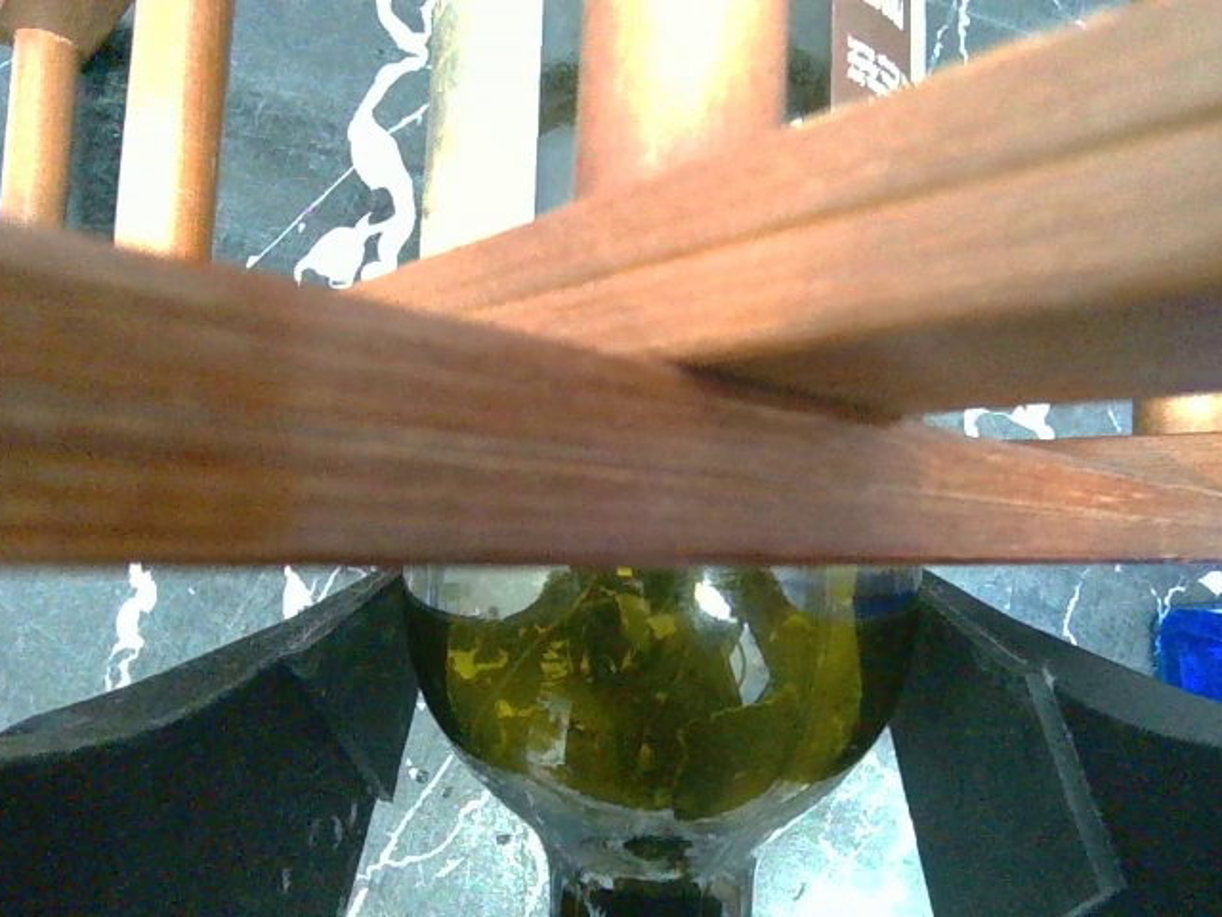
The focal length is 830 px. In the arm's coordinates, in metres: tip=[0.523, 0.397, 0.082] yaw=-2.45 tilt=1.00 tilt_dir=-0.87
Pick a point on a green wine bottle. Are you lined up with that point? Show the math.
Green wine bottle: pixel (659, 736)
Where the gripper would land if it went straight down: (649, 572)
Offset right in the image ≈ 0.002 m
Offset up in the image ≈ -0.018 m
Image right, in the arm's axes = (cos(yaw), sin(yaw)) = (cos(-2.45), sin(-2.45)) = (-0.770, -0.638)
Image up, in the arm's axes = (-sin(yaw), cos(yaw)) = (0.638, -0.770)
Move = offset right · image right + offset up · image up = 0.002 · (-0.770, -0.638) + (-0.018) · (0.638, -0.770) = (-0.013, 0.013) m
New position = tip + move = (0.523, 0.397) + (-0.013, 0.013) = (0.510, 0.410) m
Distance to move = √((-0.013)² + 0.013²) = 0.018 m
Lined up (within 0.02 m)? 0.018 < 0.02, so yes
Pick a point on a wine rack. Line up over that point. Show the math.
Wine rack: pixel (422, 440)
Where the gripper would land if it went straight down: (649, 572)
Offset right in the image ≈ -0.008 m
Offset up in the image ≈ 0.006 m
Image right, in the arm's axes = (cos(yaw), sin(yaw)) = (cos(-2.45), sin(-2.45)) = (-0.770, -0.638)
Image up, in the arm's axes = (-sin(yaw), cos(yaw)) = (0.638, -0.770)
Move = offset right · image right + offset up · image up = -0.008 · (-0.770, -0.638) + 0.006 · (0.638, -0.770) = (0.010, 0.000) m
New position = tip + move = (0.523, 0.397) + (0.010, 0.000) = (0.533, 0.397) m
Distance to move = √(0.010² + 0.000²) = 0.010 m
Lined up to begin with (within 0.02 m)? 0.010 < 0.02, so yes
